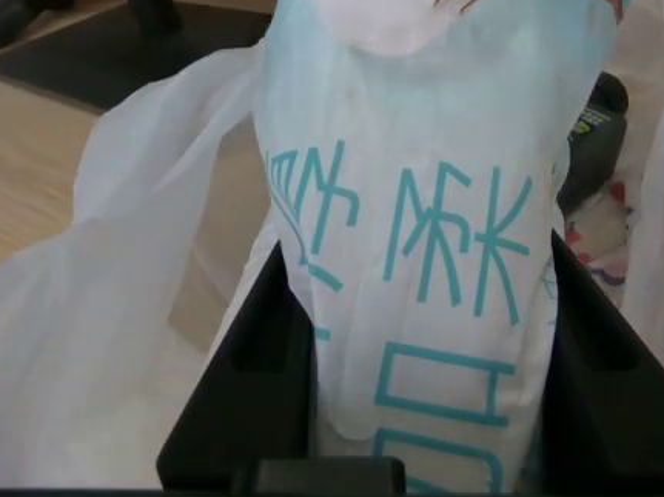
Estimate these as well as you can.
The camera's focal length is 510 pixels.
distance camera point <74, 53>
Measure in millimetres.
around 449 millimetres

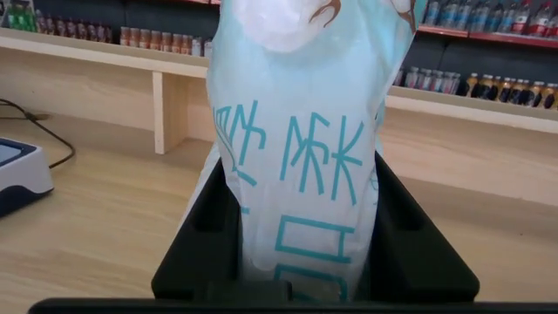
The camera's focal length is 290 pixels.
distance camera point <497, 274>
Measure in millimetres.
around 347 millimetres

